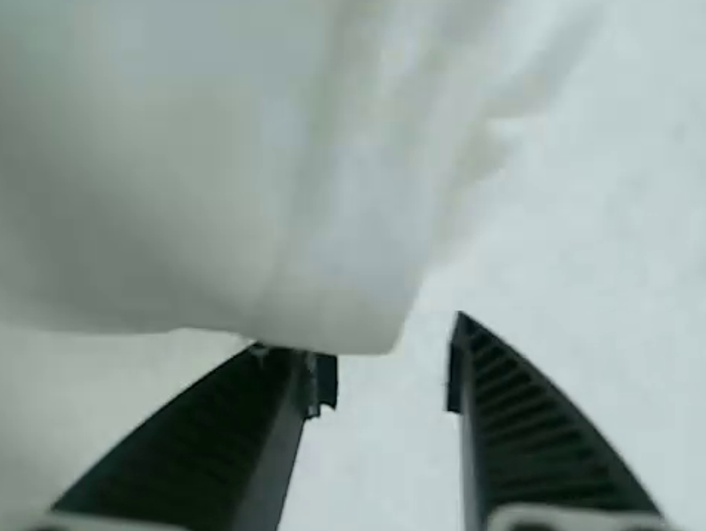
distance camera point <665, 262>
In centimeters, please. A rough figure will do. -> The camera is 13 cm from point <665, 262>.
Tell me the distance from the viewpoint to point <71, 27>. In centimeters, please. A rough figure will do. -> I'd say 12 cm.
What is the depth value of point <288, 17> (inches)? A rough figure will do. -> I'd estimate 5 in.
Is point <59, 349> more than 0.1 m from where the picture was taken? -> yes
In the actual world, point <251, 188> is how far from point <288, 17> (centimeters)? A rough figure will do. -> They're about 4 cm apart.
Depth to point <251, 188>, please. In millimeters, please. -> Roughly 135 mm.
